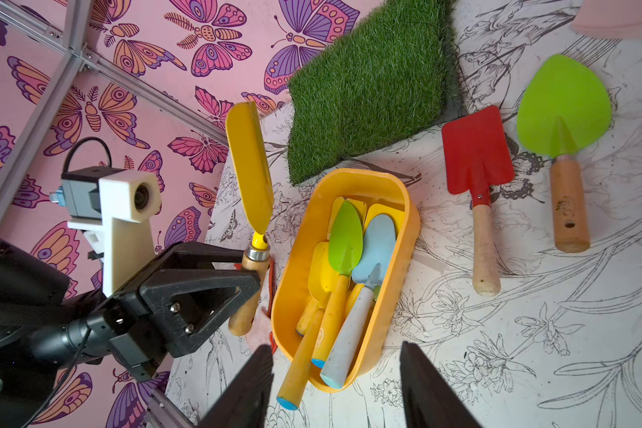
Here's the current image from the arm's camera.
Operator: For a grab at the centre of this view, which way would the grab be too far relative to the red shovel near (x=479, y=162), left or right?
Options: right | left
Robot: left
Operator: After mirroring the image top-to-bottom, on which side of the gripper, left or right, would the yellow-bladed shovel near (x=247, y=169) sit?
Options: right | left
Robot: left
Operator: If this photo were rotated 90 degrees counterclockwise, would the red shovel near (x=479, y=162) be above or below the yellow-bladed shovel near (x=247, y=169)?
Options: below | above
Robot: above
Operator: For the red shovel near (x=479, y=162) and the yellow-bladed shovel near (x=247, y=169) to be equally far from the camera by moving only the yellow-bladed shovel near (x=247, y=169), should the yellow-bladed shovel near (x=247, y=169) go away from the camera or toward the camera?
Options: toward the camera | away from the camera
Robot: away from the camera
